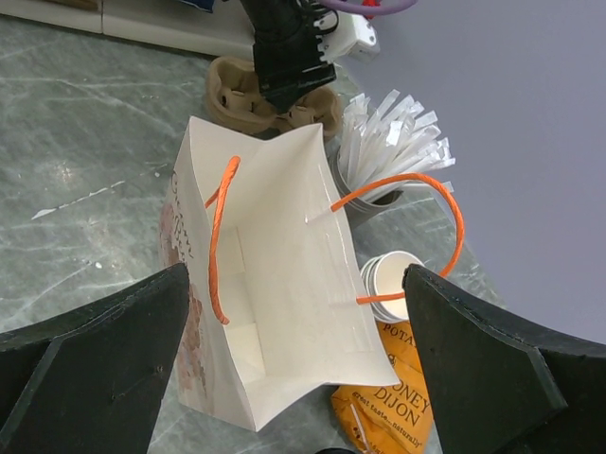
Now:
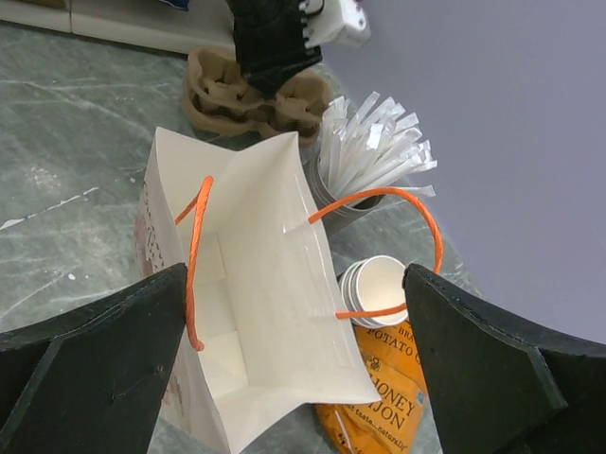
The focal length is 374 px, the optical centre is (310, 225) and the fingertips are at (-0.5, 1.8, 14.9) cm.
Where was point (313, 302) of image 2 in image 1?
[334, 288]
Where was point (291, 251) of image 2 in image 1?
[312, 239]
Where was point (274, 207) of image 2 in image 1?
[296, 197]
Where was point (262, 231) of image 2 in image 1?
[284, 221]
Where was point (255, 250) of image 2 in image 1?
[275, 241]
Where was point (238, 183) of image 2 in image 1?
[262, 174]
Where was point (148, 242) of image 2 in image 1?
[175, 230]
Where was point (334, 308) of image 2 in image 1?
[355, 293]
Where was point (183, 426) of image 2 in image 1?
[205, 408]
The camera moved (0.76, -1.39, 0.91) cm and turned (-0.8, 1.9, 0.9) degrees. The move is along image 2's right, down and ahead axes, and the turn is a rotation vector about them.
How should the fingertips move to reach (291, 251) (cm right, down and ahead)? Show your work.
Same point in image 1: (312, 239)
Lens distortion: small
Corrected for the turn = (312, 239) rotated by (0.8, -1.9, -0.9) degrees = (300, 234)
Parallax in y = 234 − 251 = -17 px
Pixels from centre = 234 − 225 = 9 px
Depth = (focal length × move down − pixels from centre × move ahead) ÷ parallax = (374 × (-1.39) − 9 × 0.91) ÷ (-17) = (-519.86 − 8.19) ÷ (-17) = -528.05 ÷ (-17) = 31.1 cm
Right of the camera = (x − centre x) × depth ÷ focal length = (291 − 310) × 31.1 ÷ 374 = -1.6 cm
Down from the camera = (y − centre y) × depth ÷ focal length = (251 − 225) × 31.1 ÷ 374 = 2.2 cm
From the fingertips = (right, down, depth) − fingertips = (-1.6, 2.2, 31.1) − (-0.5, 1.8, 14.9) = (-1.1, 0.4, 16.2) cm
Would closing now pinch that exact spot? no
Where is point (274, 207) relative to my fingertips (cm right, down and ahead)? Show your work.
Same point in image 1: (296, 197)
Lens distortion: small
Corrected for the turn = (296, 197) rotated by (0.8, -1.9, -0.9) degrees = (283, 192)
Parallax in y = 192 − 207 = -15 px
Pixels from centre = 192 − 225 = -33 px
Depth = (focal length × move down − pixels from centre × move ahead) ÷ parallax = (374 × (-1.39) − (-33) × 0.91) ÷ (-15) = (-519.86 − (-30.03)) ÷ (-15) = -489.83 ÷ (-15) = 32.7 cm
Right of the camera = (x − centre x) × depth ÷ focal length = (274 − 310) × 32.7 ÷ 374 = -3.1 cm
Down from the camera = (y − centre y) × depth ÷ focal length = (207 − 225) × 32.7 ÷ 374 = -1.6 cm
From the fingertips = (right, down, depth) − fingertips = (-3.1, -1.6, 32.7) − (-0.5, 1.8, 14.9) = (-2.6, -3.4, 17.8) cm
Would closing now pinch that exact spot? no
